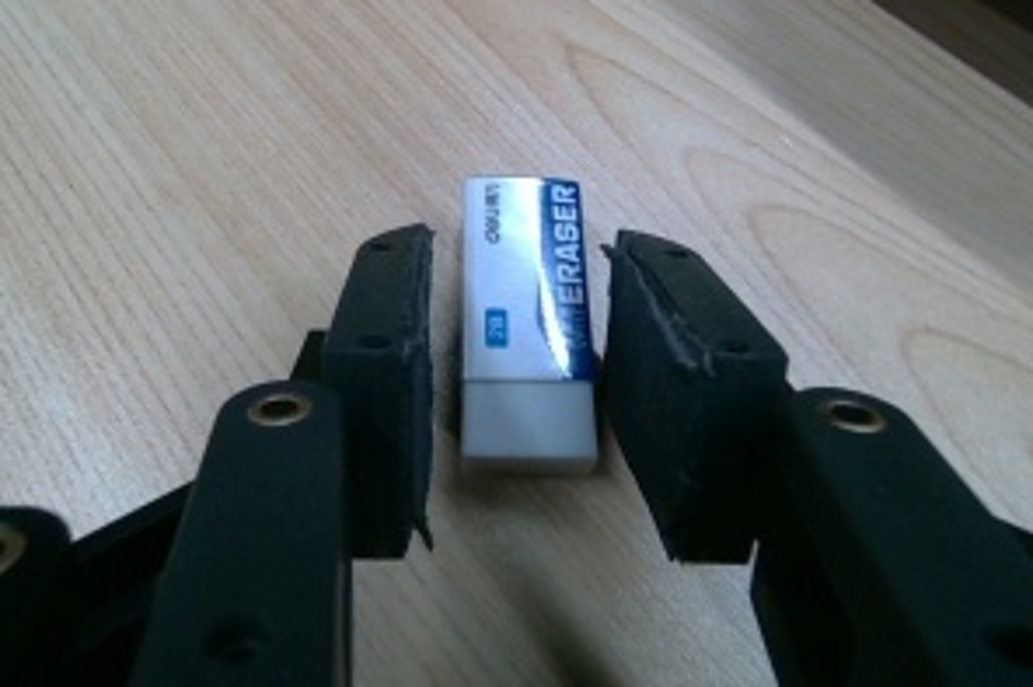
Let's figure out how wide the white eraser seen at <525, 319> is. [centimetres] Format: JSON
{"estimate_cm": 1.5}
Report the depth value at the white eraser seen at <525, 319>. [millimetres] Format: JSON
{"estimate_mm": 92}
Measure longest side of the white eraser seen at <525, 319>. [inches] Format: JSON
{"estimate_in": 1.5}
